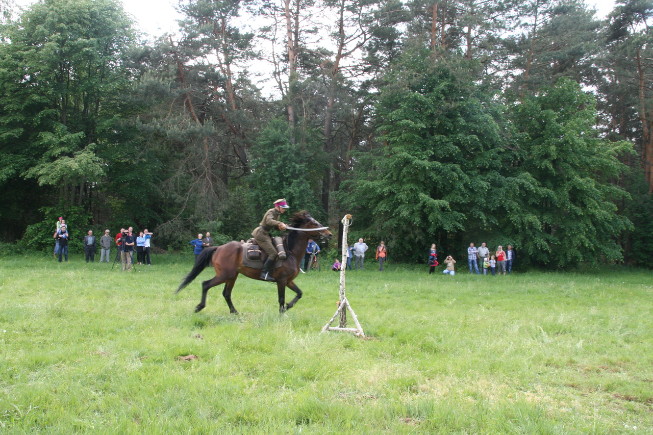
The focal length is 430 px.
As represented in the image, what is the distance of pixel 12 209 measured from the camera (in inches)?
1115

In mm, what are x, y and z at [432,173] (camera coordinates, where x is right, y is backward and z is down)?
(5539, -22500, -2296)

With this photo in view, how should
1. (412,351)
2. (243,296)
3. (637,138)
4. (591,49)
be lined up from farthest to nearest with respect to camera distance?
(637,138) > (591,49) > (243,296) > (412,351)

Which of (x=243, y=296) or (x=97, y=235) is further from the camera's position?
(x=97, y=235)

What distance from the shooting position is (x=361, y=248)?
23.2 m

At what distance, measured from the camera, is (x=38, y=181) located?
88.0 feet

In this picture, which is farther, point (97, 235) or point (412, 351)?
point (97, 235)

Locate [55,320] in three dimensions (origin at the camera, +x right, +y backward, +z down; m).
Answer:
(-5.19, -8.25, 1.98)

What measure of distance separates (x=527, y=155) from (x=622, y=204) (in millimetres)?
12006

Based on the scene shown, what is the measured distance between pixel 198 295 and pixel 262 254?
3764 mm

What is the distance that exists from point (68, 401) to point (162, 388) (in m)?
0.95

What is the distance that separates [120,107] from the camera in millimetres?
28109

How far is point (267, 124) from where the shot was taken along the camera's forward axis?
28.2m

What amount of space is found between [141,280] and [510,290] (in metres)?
13.4

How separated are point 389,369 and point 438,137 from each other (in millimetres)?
19259

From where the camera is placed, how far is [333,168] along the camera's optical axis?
102ft

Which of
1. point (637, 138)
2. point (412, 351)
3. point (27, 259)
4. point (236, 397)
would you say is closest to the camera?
point (236, 397)

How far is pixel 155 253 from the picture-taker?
28.4 m

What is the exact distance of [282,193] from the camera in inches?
1053

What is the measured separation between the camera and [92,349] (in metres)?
6.46

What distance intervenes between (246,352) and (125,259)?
568 inches

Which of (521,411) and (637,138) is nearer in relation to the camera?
(521,411)

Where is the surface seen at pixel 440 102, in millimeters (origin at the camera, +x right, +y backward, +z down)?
(6243, -23547, -6285)
